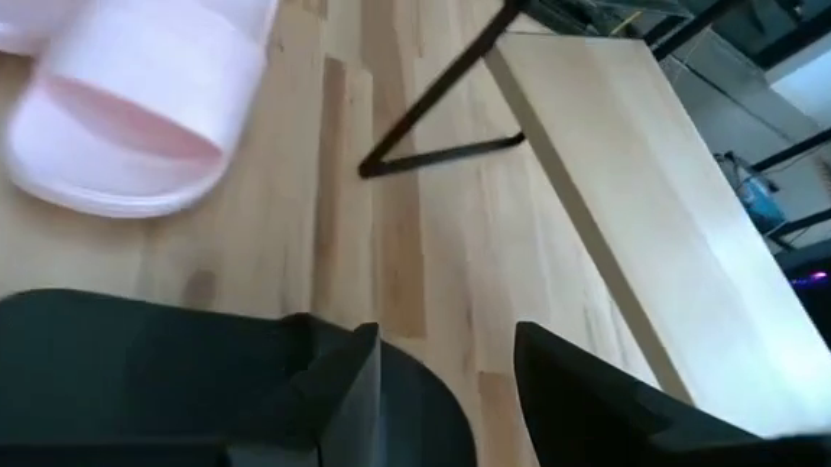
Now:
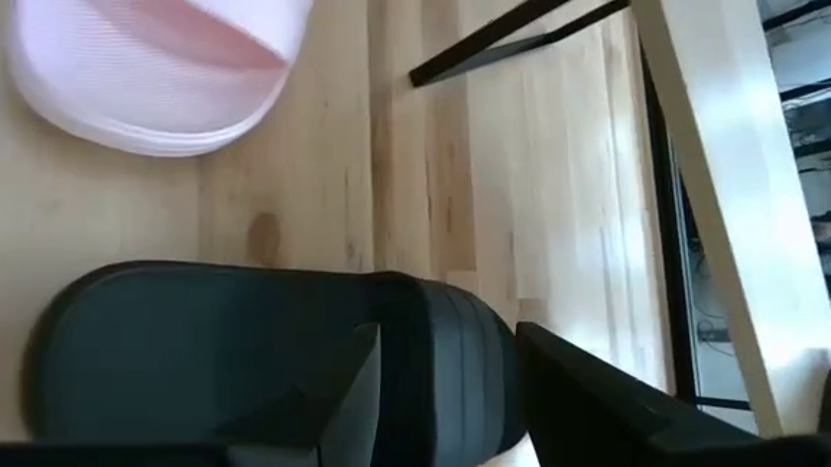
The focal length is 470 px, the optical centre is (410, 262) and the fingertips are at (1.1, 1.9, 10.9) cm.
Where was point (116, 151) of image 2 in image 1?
[73, 211]
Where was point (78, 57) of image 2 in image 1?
[52, 144]
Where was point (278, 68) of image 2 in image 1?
[215, 156]
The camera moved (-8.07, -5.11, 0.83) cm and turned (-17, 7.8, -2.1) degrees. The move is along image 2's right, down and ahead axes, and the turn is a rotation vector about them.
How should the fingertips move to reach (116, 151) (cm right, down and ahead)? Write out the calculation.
Same point in image 1: (73, 211)
Lens distortion: small
Corrected for the turn = (73, 211) rotated by (17, -7.8, 2.1) degrees = (-69, 26)
Disparity in x = -69 - 116 = -185 px
Pixels from centre = -69 - 410 = -479 px
Depth = (focal length × move right - pixels from centre × move ahead) / disparity = (470 × (-8.07) - (-479) × 0.83) / (-185) = (-3792.9 - (-397.57)) / (-185) = -3395.33 / (-185) = 18.4 cm
Right of the camera ≈ -11.7 cm
Down from the camera ≈ -4.4 cm
Offset = (right, down, depth) - fingertips = (-11.7, -4.4, 18.4) - (1.1, 1.9, 10.9) = (-12.8, -6.3, 7.5) cm
Would closing now pinch that exact spot? no
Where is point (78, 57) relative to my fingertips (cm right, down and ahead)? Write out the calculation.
Same point in image 1: (52, 144)
Lens distortion: small
Corrected for the turn = (52, 144) rotated by (17, -7.8, 2.1) degrees = (-121, -72)
Disparity in x = -121 - 78 = -199 px
Pixels from centre = -121 - 410 = -531 px
Depth = (focal length × move right - pixels from centre × move ahead) / disparity = (470 × (-8.07) - (-531) × 0.83) / (-199) = (-3792.9 - (-440.73)) / (-199) = -3352.17 / (-199) = 16.8 cm
Right of the camera ≈ -12.0 cm
Down from the camera ≈ -7.4 cm
Offset = (right, down, depth) - fingertips = (-12.0, -7.4, 16.8) - (1.1, 1.9, 10.9) = (-13.1, -9.3, 5.9) cm
Would closing now pinch that exact spot? no
